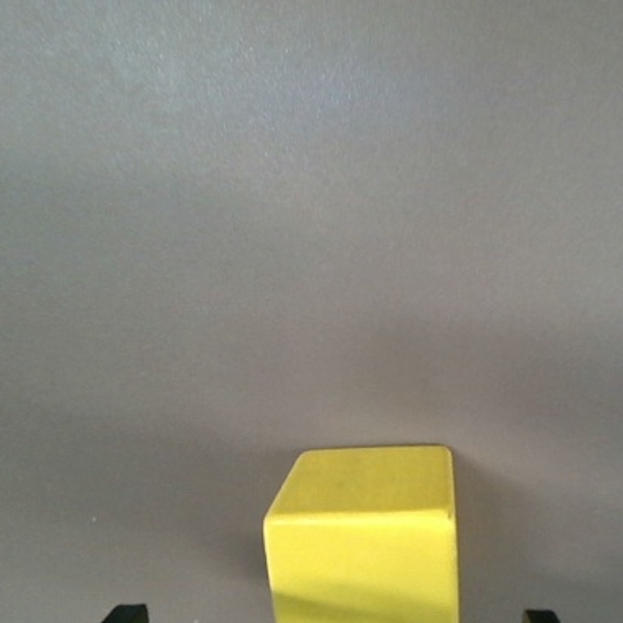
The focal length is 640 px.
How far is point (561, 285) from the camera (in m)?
0.186
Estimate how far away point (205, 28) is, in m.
0.177
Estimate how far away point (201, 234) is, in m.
0.192
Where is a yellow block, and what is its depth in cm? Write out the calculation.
Position in the image: (358, 527)
Endpoints: (269, 564), (457, 559)
Span in pixels = √((457 - 269)² + (564 - 559)²) = 188 px
Actual span ≈ 4.8 cm
Depth = focal length · actual span / span in pixels = 640 · 4.8 / 188 = 16.3 cm
